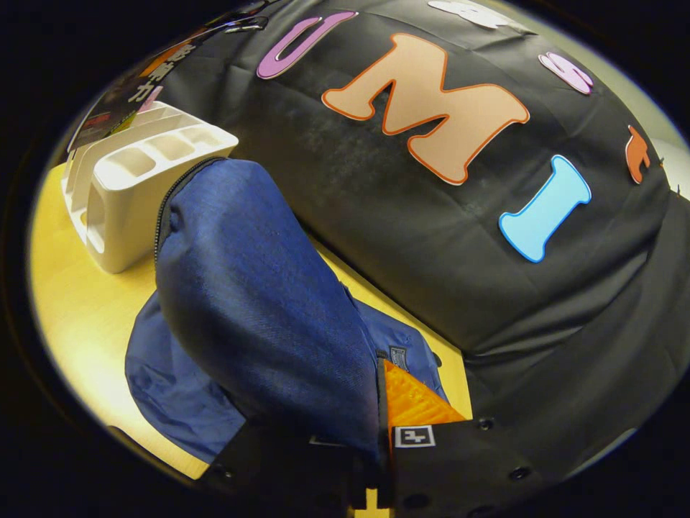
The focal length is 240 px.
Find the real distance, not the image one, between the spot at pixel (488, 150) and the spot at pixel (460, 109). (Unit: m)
0.111
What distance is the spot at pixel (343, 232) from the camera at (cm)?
53.5
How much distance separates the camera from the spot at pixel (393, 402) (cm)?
9.5
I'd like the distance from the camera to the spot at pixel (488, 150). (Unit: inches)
13.7
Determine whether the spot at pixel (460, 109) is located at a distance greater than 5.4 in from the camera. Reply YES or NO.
YES.
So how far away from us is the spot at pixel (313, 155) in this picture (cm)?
47.0
